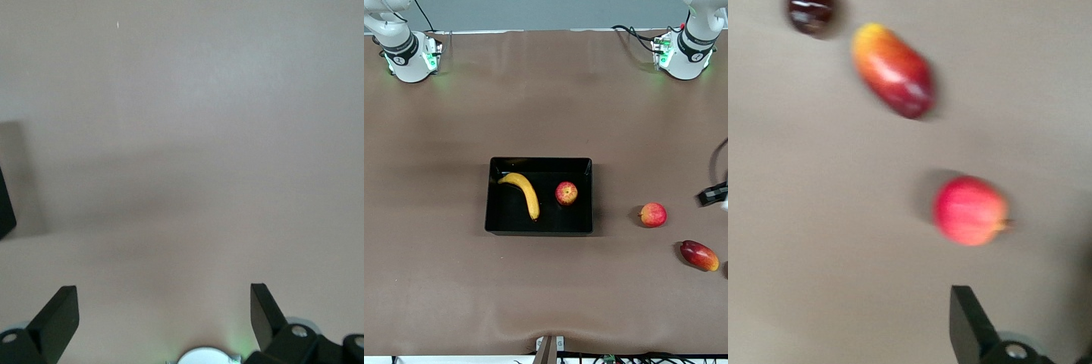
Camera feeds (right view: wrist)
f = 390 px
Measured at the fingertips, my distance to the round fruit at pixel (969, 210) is 11.5 in.
